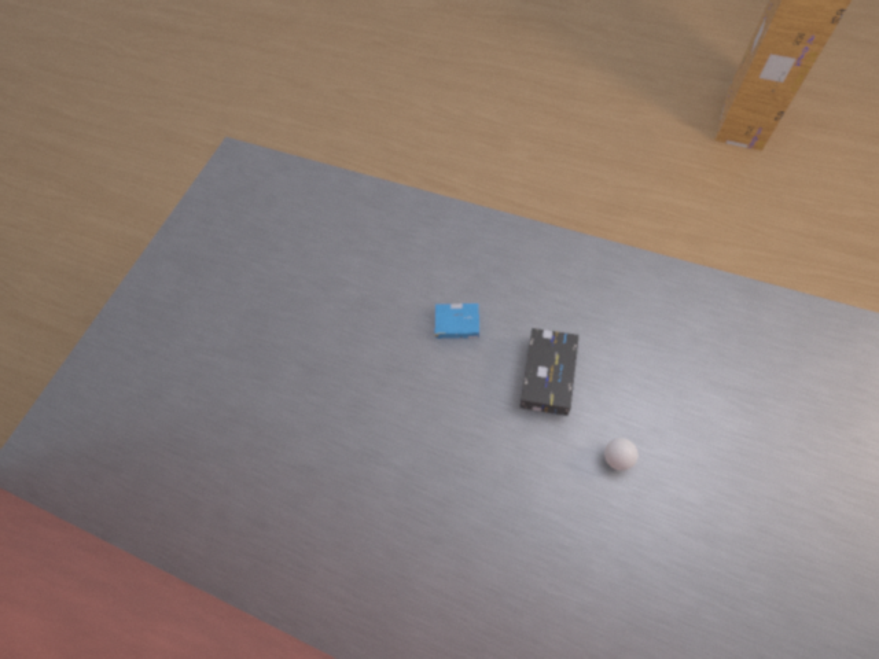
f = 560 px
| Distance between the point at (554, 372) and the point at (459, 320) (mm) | 194 |
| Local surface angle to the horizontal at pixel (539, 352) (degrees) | 0 |
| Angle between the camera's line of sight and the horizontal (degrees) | 64 |
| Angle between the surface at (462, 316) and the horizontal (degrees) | 0 |
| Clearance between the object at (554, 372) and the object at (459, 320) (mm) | 90 |
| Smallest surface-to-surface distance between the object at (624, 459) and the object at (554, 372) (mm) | 76 |
